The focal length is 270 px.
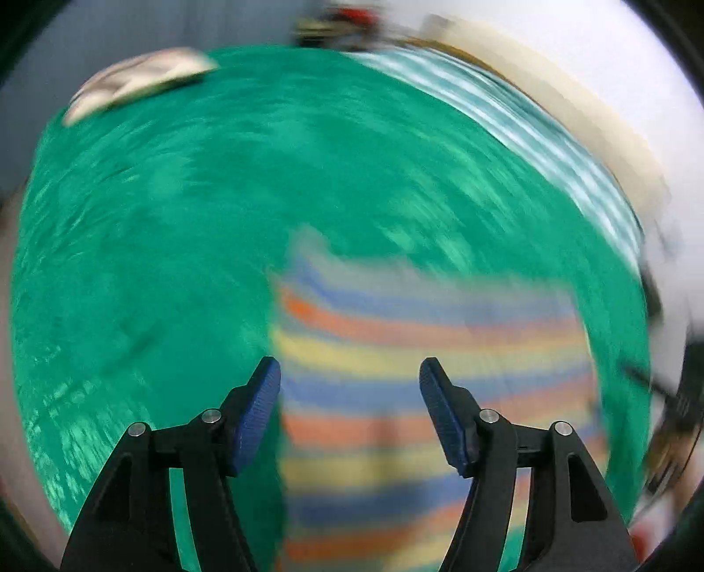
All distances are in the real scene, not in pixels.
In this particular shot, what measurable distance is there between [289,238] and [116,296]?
0.162 meters

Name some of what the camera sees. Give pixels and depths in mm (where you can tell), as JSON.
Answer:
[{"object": "pale patterned cloth", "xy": [136, 83]}, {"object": "checked sheet", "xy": [549, 145], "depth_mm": 804}, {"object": "green blanket", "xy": [175, 263], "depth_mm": 192}, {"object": "striped garment", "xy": [396, 352], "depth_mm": 201}]

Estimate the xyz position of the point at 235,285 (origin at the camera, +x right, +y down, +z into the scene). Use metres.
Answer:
(-0.088, -0.006, 0.197)

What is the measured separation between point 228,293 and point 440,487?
0.214 metres

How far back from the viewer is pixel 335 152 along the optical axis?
339 mm

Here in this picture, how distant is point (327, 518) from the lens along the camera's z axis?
12.5cm

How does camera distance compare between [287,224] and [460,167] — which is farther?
[460,167]

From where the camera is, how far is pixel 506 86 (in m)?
0.914

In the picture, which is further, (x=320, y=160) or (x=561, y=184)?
(x=561, y=184)

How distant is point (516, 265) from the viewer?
31.3 centimetres

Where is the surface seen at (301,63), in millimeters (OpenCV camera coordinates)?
(-162, -770, 664)

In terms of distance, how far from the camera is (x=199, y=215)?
22.4 centimetres

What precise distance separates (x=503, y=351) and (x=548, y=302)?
0.134 m

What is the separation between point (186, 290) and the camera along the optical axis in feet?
0.601

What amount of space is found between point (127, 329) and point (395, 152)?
0.417m

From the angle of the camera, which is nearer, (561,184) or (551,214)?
(551,214)

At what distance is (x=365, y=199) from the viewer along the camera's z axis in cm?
29.5

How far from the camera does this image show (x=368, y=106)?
0.503 m
